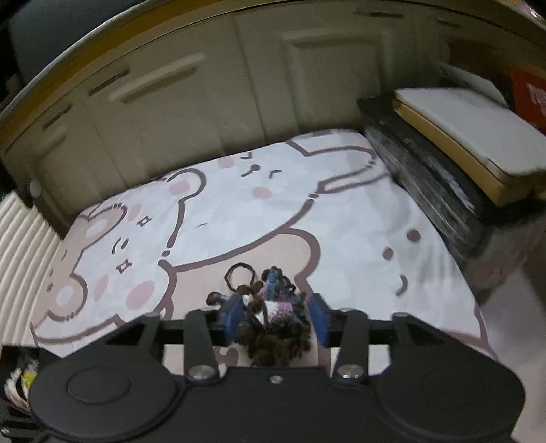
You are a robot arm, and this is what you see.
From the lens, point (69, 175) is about 46.6 cm away.
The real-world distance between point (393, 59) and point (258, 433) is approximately 57.3 cm.
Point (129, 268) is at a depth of 33.5 cm.
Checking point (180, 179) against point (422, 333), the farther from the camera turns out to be point (180, 179).
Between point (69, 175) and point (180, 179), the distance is 33.6 cm.
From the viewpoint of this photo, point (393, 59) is 38.1 cm away.
